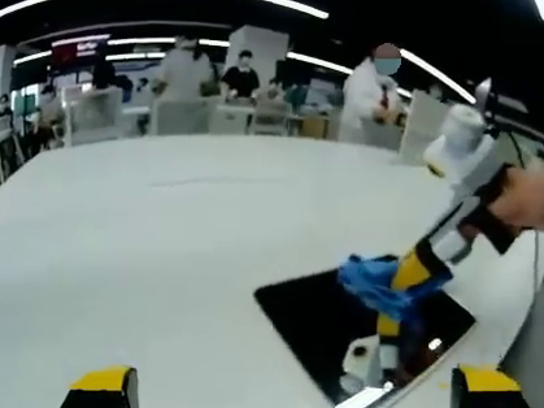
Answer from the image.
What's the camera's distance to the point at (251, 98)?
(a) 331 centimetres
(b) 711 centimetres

(a) 331 centimetres

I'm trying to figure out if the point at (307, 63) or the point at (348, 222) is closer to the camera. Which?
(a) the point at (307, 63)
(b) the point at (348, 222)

(b) the point at (348, 222)

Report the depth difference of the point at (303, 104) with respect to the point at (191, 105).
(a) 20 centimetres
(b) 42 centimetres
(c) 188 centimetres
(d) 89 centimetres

(c) 188 centimetres

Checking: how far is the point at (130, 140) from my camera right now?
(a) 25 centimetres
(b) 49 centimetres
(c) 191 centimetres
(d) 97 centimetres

(d) 97 centimetres

